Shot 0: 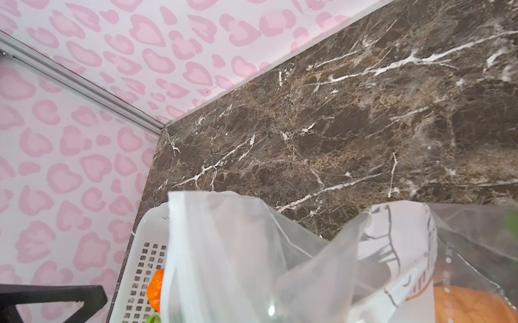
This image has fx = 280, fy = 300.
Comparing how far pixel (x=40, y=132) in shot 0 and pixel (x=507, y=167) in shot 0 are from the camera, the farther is pixel (x=40, y=132) in shot 0.
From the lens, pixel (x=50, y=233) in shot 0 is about 0.716 m away.
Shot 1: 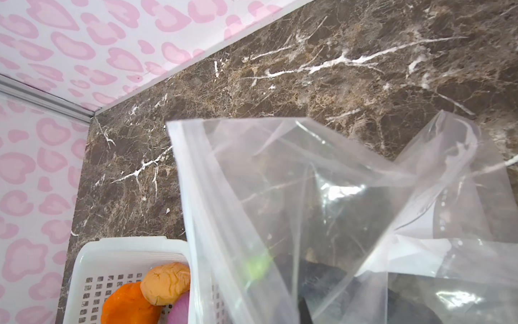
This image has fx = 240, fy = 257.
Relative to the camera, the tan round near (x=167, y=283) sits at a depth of 0.354 m.
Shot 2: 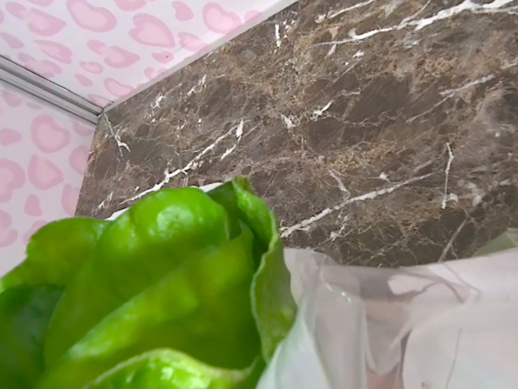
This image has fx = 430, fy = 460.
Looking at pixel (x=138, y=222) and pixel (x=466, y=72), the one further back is pixel (x=466, y=72).
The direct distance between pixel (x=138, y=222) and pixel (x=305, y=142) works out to 0.357 m.
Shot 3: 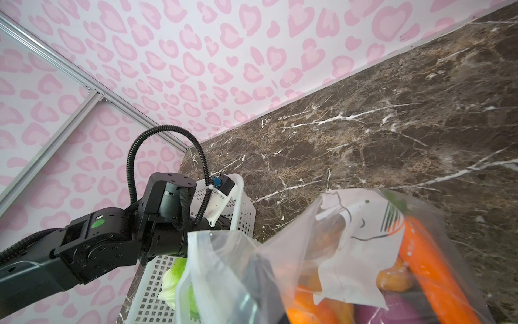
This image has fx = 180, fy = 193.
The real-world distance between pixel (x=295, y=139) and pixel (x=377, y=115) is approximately 0.187 m.
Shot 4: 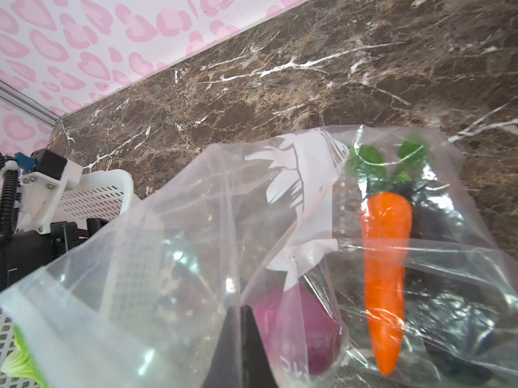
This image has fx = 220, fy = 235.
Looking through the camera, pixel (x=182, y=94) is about 0.431 m away.
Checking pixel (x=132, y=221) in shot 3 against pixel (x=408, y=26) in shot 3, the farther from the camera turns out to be pixel (x=408, y=26) in shot 3.
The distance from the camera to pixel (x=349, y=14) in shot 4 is 0.346 m.
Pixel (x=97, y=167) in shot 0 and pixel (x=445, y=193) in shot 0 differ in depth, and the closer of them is pixel (x=445, y=193) in shot 0.
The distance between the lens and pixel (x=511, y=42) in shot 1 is 0.229 m.
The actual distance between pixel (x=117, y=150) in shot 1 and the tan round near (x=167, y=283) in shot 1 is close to 0.402 m.
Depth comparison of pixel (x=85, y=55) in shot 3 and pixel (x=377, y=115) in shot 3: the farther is pixel (x=85, y=55) in shot 3.
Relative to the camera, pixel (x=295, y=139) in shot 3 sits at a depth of 0.487 m.
